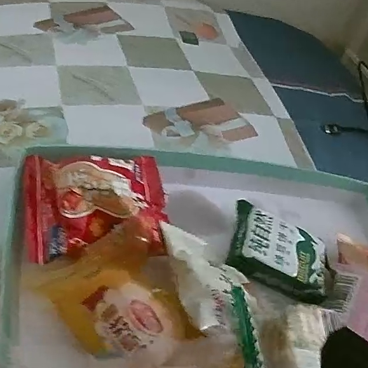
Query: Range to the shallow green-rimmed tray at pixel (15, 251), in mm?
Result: 191
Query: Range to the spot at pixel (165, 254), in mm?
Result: 212
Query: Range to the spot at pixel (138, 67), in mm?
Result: 363
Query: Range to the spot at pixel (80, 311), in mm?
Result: 168
